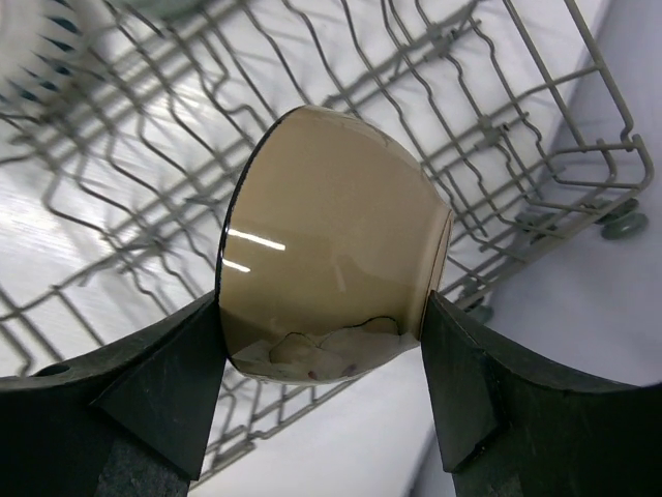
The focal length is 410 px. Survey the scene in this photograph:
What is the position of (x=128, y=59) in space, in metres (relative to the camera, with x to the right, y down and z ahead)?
(-0.165, -0.147, 0.317)

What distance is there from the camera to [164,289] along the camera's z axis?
353 millimetres

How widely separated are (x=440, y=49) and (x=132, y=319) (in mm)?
346

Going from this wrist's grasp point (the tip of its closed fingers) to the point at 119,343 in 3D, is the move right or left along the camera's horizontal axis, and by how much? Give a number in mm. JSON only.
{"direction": "left", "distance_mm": 46}

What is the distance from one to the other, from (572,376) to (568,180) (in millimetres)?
313

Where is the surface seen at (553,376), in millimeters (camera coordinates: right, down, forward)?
(39, 23, 73)

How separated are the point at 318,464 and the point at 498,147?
0.34 meters

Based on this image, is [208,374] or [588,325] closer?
[208,374]

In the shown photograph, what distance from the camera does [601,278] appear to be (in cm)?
29.2

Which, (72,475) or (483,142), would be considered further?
(483,142)

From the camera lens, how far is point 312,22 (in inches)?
12.64

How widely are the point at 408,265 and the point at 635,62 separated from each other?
32.0 cm

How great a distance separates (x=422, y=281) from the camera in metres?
0.13

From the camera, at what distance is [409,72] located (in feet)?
1.08

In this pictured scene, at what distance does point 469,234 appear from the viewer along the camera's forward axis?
1.165 feet

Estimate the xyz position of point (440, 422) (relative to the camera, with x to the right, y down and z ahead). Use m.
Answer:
(0.030, 0.052, 0.119)

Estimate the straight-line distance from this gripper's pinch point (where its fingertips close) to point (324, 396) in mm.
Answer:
249

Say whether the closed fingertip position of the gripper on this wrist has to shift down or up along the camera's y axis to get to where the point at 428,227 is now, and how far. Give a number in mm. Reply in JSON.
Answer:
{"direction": "up", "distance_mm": 24}

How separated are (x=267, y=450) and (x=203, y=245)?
20.8cm

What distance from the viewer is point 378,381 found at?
15.10 inches

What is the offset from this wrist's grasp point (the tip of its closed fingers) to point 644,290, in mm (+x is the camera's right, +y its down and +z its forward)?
(201, 10, 108)

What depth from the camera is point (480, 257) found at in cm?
36.0

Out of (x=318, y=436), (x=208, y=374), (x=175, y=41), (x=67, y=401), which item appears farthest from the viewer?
(x=318, y=436)

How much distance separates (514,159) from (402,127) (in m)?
0.10

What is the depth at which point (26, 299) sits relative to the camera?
35.2 cm

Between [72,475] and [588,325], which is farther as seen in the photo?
[588,325]

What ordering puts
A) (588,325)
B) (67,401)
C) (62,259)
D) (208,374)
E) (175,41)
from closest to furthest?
(67,401) → (208,374) → (588,325) → (175,41) → (62,259)
